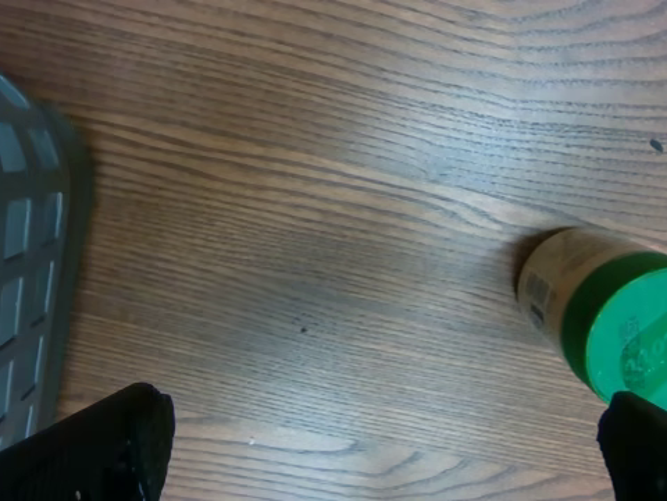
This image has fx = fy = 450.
### How far to the left or right of where the gripper is pointing is the grey basket at (x=9, y=148)?
Just about 131 mm to the left.

### How far are the fingers' ends from the green-lid jar at (x=638, y=315)?
My estimate: 129 mm.

### what is distance of the grey basket at (x=9, y=148) to the camera
The grey basket at (x=9, y=148) sits about 158 mm away.

### Vertical misalignment, gripper frame, to the grey basket at (x=9, y=148): how much and which way?
Roughly 36 mm up.

